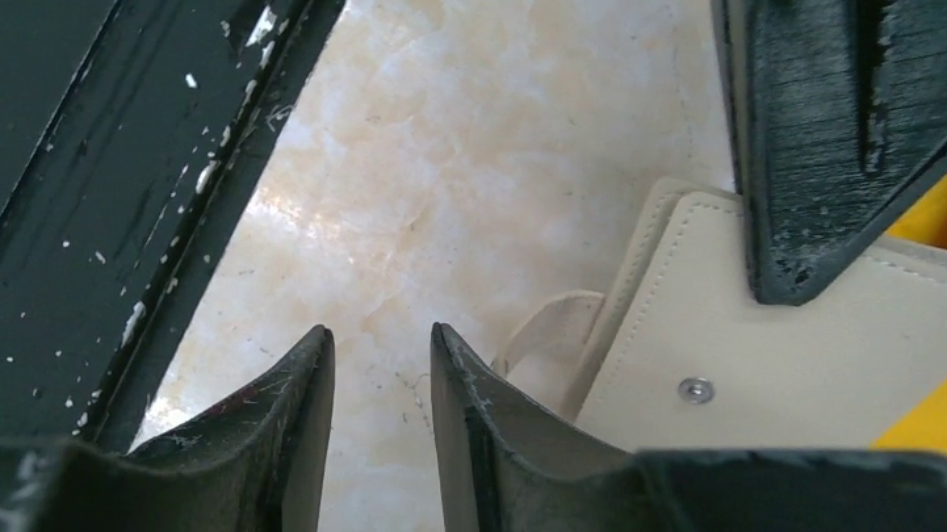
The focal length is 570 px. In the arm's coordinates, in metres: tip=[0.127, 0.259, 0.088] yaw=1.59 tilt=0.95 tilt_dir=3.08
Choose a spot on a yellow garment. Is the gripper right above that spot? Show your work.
Yellow garment: pixel (924, 225)
Going straight down, the gripper lands at: (363, 329)
Gap right in the picture ≈ 0.231 m
Gap up in the picture ≈ 0.043 m
Picture right, in the arm's axes = (cos(yaw), sin(yaw)) = (cos(1.59), sin(1.59)) = (-0.019, 1.000)
Picture up, in the arm's axes = (-sin(yaw), cos(yaw)) = (-1.000, -0.019)
Move = gap right · picture right + gap up · picture up = 0.231 · (-0.019, 1.000) + 0.043 · (-1.000, -0.019) = (-0.047, 0.230) m
New position = tip + move = (0.127, 0.259) + (-0.047, 0.230) = (0.080, 0.489) m
Length of the move = √((-0.047)² + 0.230²) = 0.235 m
Lined up (within 0.02 m)? 0.235 ≥ 0.02, so no
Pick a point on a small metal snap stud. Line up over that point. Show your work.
Small metal snap stud: pixel (696, 389)
Going straight down, the gripper lands at: (363, 329)
Gap right in the picture ≈ 0.087 m
Gap up in the picture ≈ -0.014 m
Picture right, in the arm's axes = (cos(yaw), sin(yaw)) = (cos(1.59), sin(1.59)) = (-0.019, 1.000)
Picture up, in the arm's axes = (-sin(yaw), cos(yaw)) = (-1.000, -0.019)
Move = gap right · picture right + gap up · picture up = 0.087 · (-0.019, 1.000) + (-0.014) · (-1.000, -0.019) = (0.012, 0.087) m
New position = tip + move = (0.127, 0.259) + (0.012, 0.087) = (0.139, 0.346) m
Length of the move = √(0.012² + 0.087²) = 0.088 m
Lined up before the move (within 0.02 m)? 0.088 ≥ 0.02, so no
